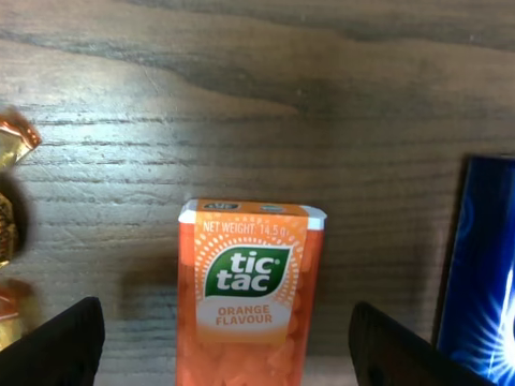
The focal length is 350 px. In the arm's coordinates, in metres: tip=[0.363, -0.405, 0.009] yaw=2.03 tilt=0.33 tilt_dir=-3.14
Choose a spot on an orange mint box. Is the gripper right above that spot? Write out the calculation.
Orange mint box: at (250, 290)
Spot straight below the gripper: (219, 322)
Error right in the image ≈ 0.008 m
Error up in the image ≈ 0.012 m
Image right, in the arm's axes = (cos(yaw), sin(yaw)) = (cos(2.03), sin(2.03)) = (-0.443, 0.896)
Image up, in the arm's axes = (-sin(yaw), cos(yaw)) = (-0.896, -0.443)
Move = error right × image right + error up × image up = 0.008 × (-0.443, 0.896) + 0.012 × (-0.896, -0.443) = (-0.014, 0.002) m
Goal = tip + move = (0.363, -0.405) + (-0.014, 0.002) = (0.349, -0.403) m
Length of the move = √((-0.014)² + 0.002²) = 0.014 m
Lined up (within 0.02 m)? 0.014 < 0.02, so yes
